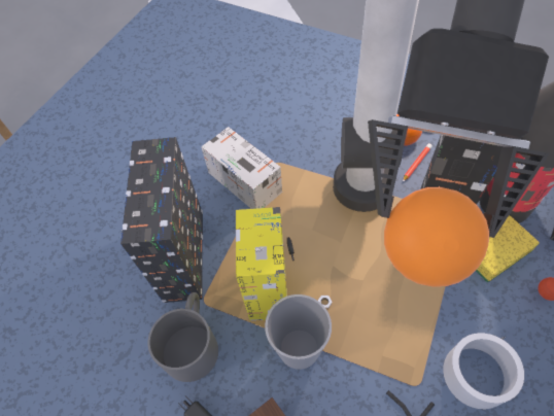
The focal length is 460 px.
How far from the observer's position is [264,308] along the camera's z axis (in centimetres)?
66.4

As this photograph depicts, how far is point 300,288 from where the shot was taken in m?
0.732

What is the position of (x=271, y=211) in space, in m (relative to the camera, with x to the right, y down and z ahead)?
(-0.008, 0.005, 0.615)

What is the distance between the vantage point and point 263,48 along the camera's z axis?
105.8 cm

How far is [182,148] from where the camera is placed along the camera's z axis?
2.981 ft

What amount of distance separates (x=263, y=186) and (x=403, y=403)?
0.393 metres

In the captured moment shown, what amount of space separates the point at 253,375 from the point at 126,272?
0.279m

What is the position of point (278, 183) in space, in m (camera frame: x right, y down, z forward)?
(0.002, -0.041, 0.804)

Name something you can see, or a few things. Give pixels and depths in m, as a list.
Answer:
- box [163,219]: 0.580 m
- ball [551,288]: 0.679 m
- sponge [506,249]: 0.720 m

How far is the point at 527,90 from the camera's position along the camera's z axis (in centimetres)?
31.9

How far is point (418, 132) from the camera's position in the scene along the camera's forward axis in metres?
0.845

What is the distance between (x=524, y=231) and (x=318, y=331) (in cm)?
37.6

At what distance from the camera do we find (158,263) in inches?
24.22

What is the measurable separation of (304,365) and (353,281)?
17.1 centimetres

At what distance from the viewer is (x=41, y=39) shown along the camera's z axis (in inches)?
89.48
